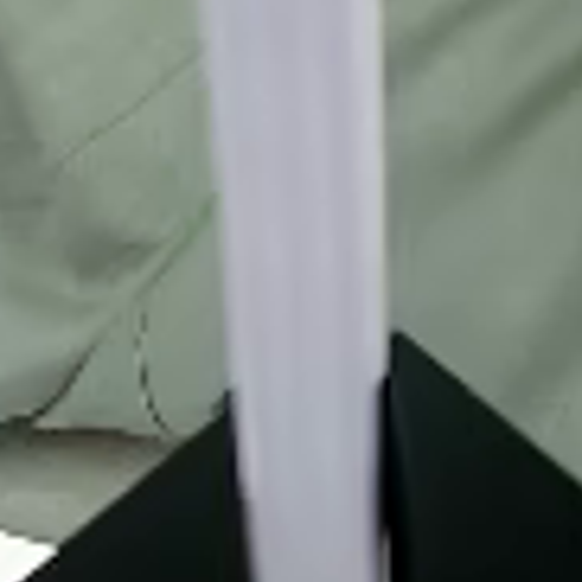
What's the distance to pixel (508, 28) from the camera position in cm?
27.8
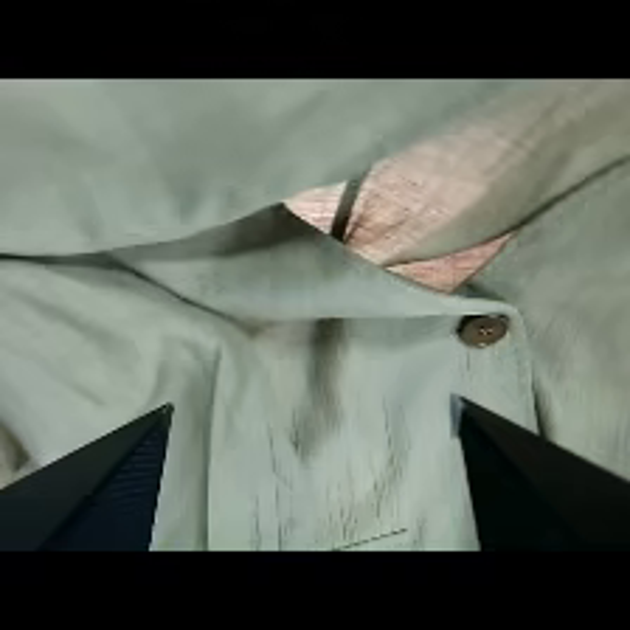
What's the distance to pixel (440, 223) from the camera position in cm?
31.0
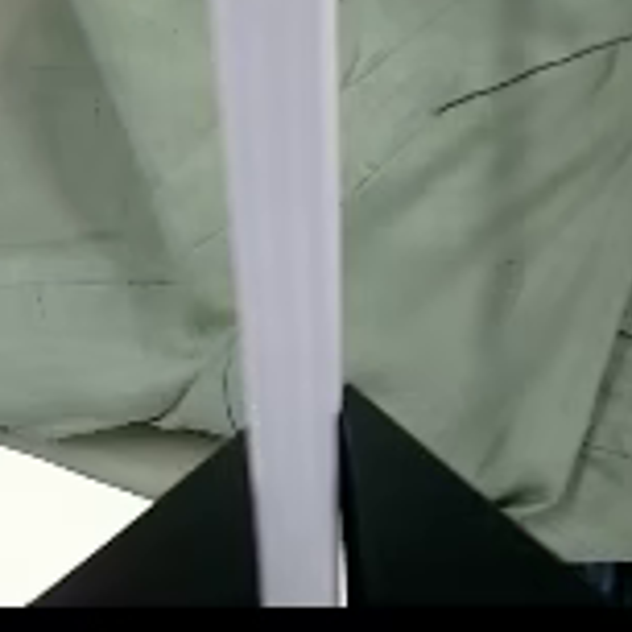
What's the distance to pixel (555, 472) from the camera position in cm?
26.1
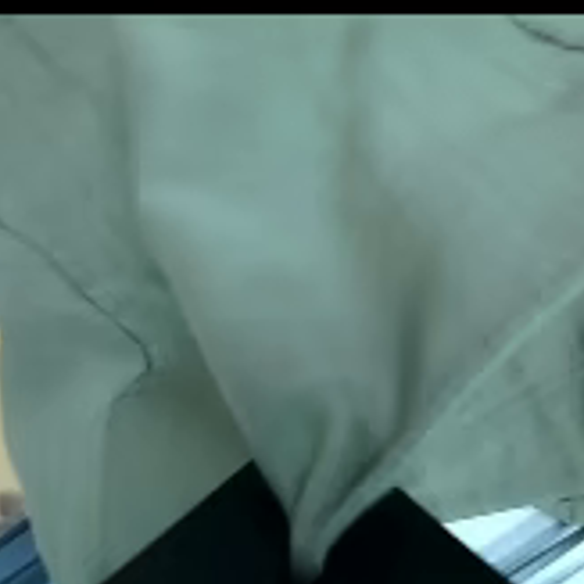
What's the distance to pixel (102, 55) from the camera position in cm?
27.9
